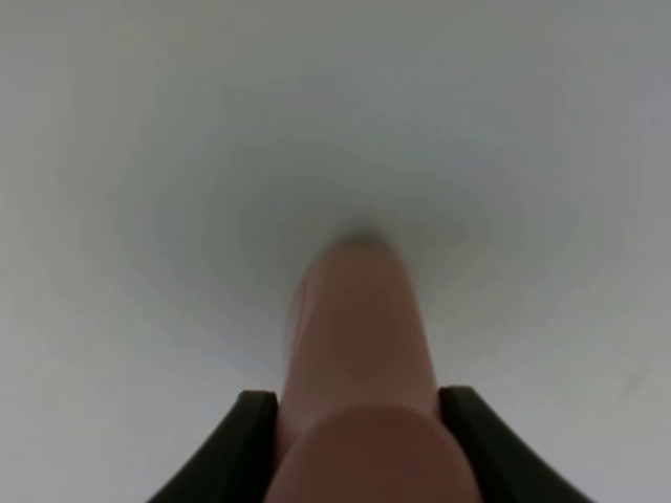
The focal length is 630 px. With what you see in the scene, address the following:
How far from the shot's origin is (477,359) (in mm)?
163

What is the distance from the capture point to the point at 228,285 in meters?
0.153

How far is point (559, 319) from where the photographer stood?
16.1 centimetres

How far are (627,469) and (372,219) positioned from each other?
0.103m

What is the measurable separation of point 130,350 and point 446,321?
78mm

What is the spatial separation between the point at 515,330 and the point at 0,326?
0.412ft

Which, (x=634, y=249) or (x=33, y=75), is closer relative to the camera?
(x=33, y=75)

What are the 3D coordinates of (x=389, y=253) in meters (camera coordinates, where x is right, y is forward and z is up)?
(0.012, 0.152, 0.001)

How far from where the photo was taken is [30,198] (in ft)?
0.471

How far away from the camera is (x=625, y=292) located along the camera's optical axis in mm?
159

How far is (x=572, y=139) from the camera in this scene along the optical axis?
14.5 cm

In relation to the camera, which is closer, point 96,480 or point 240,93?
point 240,93

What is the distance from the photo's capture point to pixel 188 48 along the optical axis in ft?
0.441

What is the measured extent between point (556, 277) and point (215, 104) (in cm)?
9.0

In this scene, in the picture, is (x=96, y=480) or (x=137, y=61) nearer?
(x=137, y=61)

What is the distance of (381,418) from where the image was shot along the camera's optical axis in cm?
8.0

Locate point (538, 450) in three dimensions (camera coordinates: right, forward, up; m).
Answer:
(0.053, 0.174, -0.053)
